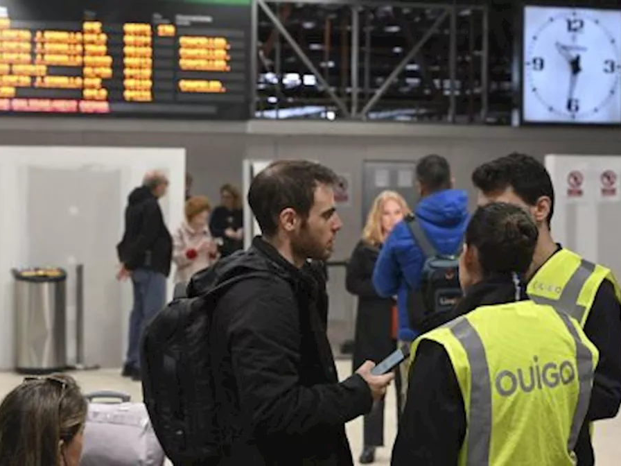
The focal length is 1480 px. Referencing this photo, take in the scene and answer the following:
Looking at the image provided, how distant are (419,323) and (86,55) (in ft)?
24.8

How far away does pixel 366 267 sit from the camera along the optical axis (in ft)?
27.9

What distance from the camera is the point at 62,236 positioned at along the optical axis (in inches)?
516

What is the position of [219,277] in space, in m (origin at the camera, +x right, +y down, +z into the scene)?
(-0.21, 0.10, 3.38)

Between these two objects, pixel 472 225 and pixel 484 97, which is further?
pixel 484 97

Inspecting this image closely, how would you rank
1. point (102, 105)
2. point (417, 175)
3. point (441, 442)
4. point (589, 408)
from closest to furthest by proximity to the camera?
1. point (441, 442)
2. point (589, 408)
3. point (417, 175)
4. point (102, 105)

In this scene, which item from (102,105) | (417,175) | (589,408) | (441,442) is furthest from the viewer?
(102,105)

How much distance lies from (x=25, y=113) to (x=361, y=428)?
213 inches

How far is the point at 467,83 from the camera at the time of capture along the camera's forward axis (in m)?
19.4

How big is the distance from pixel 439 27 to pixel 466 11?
1480 millimetres

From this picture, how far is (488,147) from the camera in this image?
57.3 ft

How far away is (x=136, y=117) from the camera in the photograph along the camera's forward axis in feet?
45.7

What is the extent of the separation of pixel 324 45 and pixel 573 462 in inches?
615

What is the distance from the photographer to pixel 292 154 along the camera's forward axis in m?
16.6

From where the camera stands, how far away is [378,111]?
1927 cm

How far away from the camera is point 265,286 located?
3294 mm

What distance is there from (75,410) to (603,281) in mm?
1372

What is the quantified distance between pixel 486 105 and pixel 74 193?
249 inches

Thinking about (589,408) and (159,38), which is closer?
(589,408)

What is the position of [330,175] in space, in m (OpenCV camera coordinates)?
(0.05, -0.13, 3.48)

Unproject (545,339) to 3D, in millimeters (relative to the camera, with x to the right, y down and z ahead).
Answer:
(506, 230, 3196)

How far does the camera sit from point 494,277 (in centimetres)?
328

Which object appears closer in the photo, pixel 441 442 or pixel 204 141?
pixel 441 442
